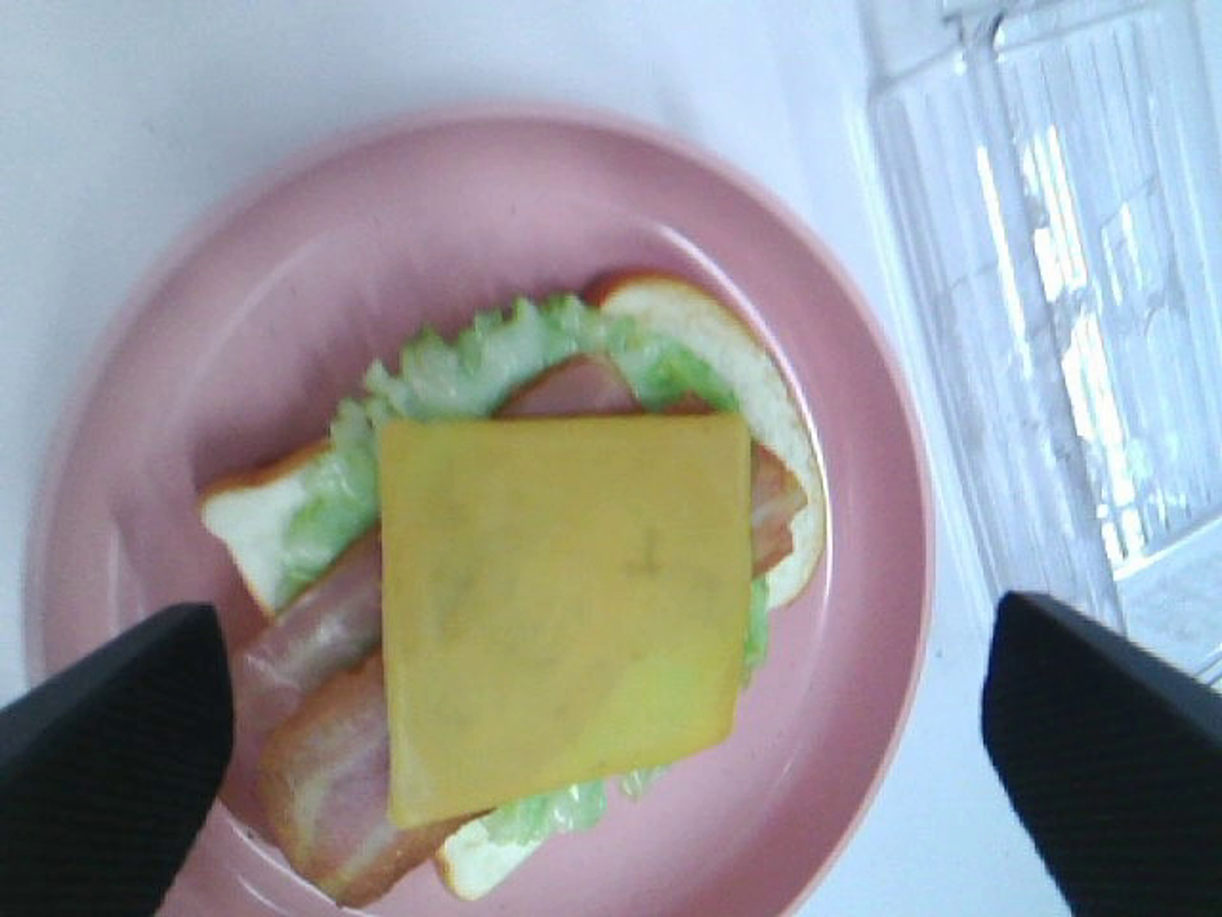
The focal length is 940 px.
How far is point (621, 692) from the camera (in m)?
0.212
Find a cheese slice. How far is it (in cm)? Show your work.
Pixel: (566, 558)
Edges: (564, 419), (571, 782)
Apparent size = √((571 − 564)² + (782 − 419)²) = 363 px
True size ≈ 7.9 cm
Depth = focal length × true size / apparent size = 940 × 7.9 / 363 = 20.5 cm
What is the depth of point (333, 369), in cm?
21.2
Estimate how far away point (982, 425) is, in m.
0.292
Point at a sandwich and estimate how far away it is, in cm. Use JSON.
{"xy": [638, 344], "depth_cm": 21.7}
